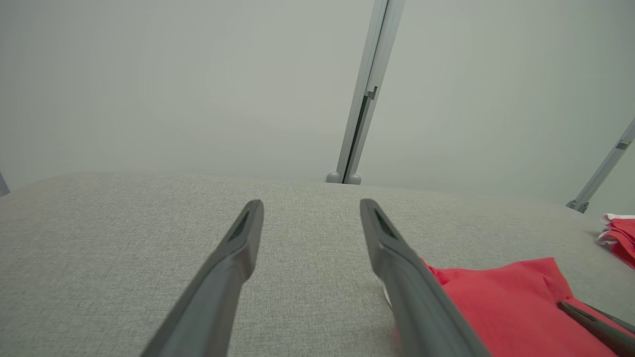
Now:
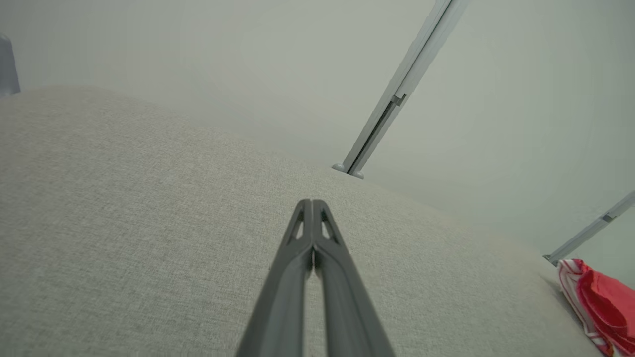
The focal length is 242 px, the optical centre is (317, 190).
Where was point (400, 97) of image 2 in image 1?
[372, 91]
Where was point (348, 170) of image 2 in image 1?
[343, 176]
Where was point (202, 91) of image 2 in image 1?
[178, 143]
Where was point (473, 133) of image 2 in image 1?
[456, 103]
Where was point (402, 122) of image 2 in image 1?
[382, 114]
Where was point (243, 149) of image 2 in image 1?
[222, 193]
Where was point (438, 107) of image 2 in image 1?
[413, 89]
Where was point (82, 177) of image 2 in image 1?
[55, 276]
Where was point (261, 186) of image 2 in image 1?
hidden
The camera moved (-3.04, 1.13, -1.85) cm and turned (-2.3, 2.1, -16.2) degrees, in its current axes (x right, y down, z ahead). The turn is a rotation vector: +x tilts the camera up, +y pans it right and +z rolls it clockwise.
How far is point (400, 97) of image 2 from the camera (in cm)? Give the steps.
Match in image 1: (372, 91)
Lens distortion: small
Corrected for the turn = (372, 91) rotated by (2.3, -2.1, 16.2) degrees = (391, 99)
Shift in x = 391 − 400 = -9 px, too small to triangulate
Depth by eye ≈ 64.4 cm
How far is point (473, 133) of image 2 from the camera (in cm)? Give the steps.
Match in image 1: (456, 103)
Lens distortion: small
Corrected for the turn = (456, 103) rotated by (2.3, -2.1, 16.2) degrees = (466, 135)
Shift in x = 466 − 473 = -7 px, too small to triangulate
Depth by eye ≈ 70.2 cm
